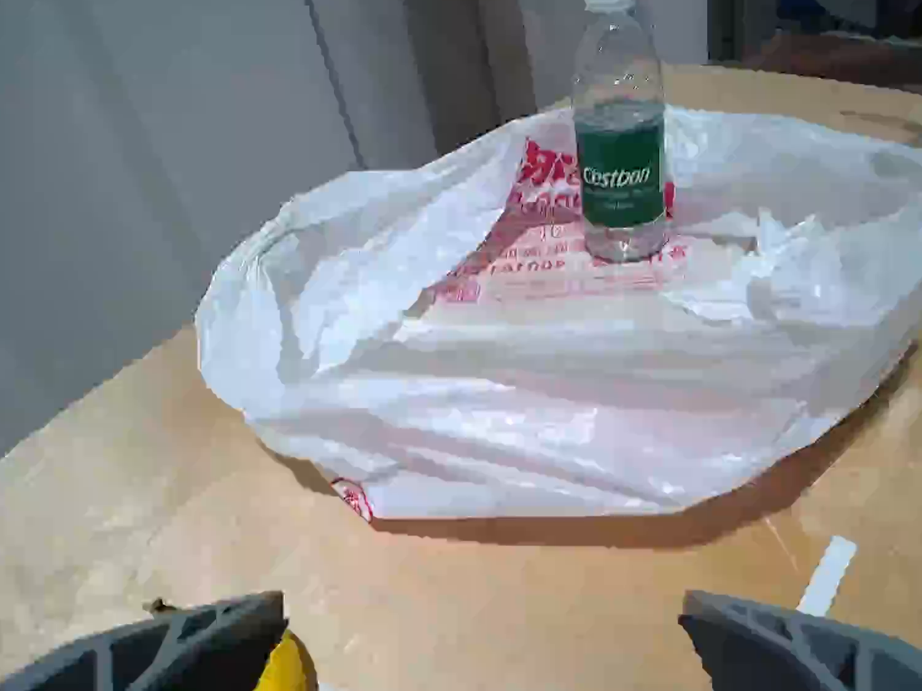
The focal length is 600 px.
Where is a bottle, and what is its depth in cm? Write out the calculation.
Location: (617, 92)
Edge pixels: (574, 119), (663, 113)
Apparent size = √((663 − 574)² + (119 − 113)²) = 89 px
Real size ≈ 5.7 cm
Depth = focal length × real size ÷ apparent size = 600 × 5.7 ÷ 89 = 38.4 cm
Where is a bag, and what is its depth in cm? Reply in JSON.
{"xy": [541, 363], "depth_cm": 23.3}
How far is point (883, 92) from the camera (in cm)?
61.1
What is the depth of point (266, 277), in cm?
35.7
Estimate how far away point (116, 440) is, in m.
0.397
